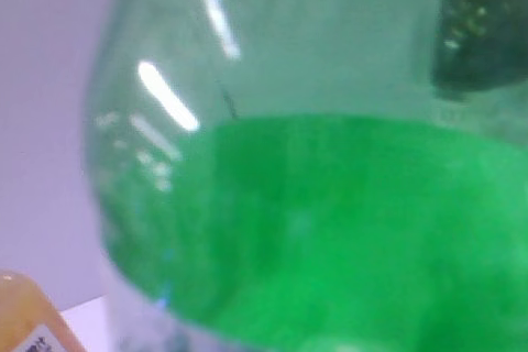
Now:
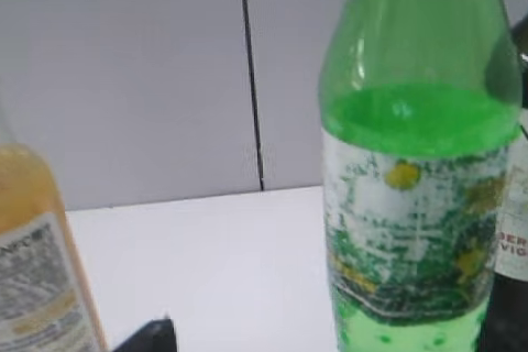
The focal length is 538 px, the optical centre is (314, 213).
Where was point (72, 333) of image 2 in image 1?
out of view
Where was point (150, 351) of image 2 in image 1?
on the gripper
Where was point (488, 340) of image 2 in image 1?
on the gripper
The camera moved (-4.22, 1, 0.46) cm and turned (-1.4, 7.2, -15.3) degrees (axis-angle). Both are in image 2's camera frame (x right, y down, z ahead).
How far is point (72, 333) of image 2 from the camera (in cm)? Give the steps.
In image 1: out of view, so can't triangulate
Depth ≈ 23.1 cm
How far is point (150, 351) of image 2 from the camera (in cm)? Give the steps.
In image 1: it moves with the camera, so can't triangulate
Depth ≈ 10.0 cm
